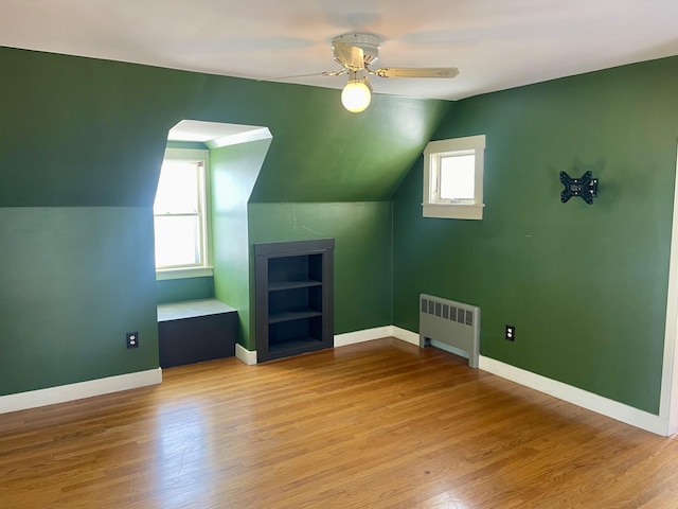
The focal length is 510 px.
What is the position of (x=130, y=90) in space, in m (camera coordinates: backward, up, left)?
(-3.13, 1.00, 1.28)

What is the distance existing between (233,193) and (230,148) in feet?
1.32

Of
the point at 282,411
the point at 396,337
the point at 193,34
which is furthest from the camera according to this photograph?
the point at 396,337

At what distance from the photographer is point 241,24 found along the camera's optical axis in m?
2.31

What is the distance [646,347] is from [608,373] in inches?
13.2

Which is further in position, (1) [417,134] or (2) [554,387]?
(1) [417,134]

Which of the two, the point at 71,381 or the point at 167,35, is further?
the point at 71,381

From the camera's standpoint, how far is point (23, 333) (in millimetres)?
3602

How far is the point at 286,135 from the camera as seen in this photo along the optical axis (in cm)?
396

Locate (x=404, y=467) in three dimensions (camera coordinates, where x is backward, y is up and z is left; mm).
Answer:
(-2877, -1196, -367)

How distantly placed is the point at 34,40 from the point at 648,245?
12.0 ft

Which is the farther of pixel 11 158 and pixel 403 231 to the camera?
pixel 403 231

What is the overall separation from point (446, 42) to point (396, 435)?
7.63 ft

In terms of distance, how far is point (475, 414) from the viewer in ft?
11.6

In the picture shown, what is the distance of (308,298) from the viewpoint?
5.11 metres

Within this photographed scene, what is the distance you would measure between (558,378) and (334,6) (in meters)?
3.06

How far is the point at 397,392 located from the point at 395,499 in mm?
1380

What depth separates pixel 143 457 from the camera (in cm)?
296

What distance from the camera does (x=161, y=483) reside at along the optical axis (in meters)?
2.71

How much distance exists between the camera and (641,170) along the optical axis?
3209 mm

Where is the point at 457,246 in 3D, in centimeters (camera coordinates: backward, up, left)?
(-459, 7, -106)

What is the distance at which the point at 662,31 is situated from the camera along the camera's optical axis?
2.48 metres

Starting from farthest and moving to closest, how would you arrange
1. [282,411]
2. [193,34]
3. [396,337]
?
[396,337]
[282,411]
[193,34]
